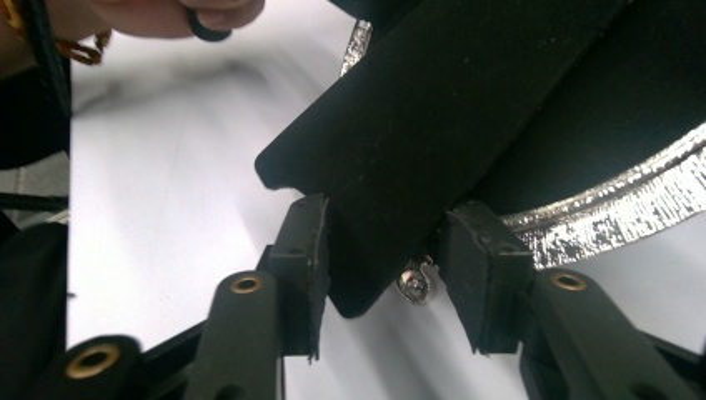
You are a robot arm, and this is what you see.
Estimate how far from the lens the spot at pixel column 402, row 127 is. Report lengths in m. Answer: About 0.120m
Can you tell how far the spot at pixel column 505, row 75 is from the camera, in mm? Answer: About 110mm
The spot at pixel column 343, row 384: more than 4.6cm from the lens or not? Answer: Yep
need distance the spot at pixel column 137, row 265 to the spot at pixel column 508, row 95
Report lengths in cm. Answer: About 15.6cm
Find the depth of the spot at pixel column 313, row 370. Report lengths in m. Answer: About 0.115m
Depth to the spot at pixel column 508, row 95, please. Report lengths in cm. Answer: About 10.9cm
